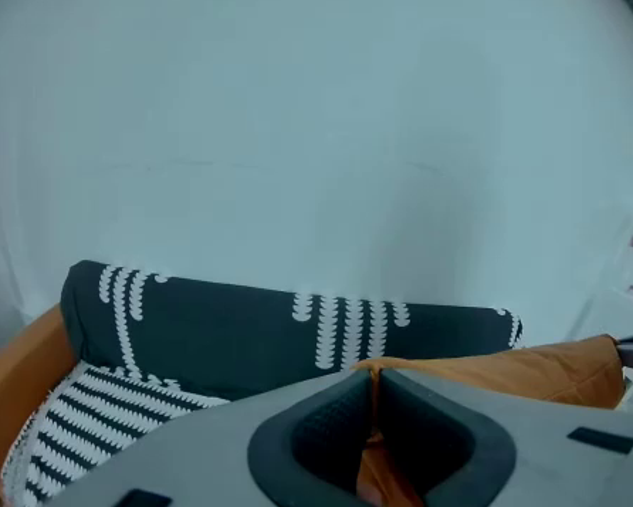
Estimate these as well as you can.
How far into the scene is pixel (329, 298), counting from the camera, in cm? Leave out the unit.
55.5
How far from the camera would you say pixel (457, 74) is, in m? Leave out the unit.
0.368
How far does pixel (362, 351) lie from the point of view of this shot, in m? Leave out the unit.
0.525
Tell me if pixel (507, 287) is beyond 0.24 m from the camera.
Yes.
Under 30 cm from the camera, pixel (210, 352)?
No.
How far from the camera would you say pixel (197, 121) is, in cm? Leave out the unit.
44.4
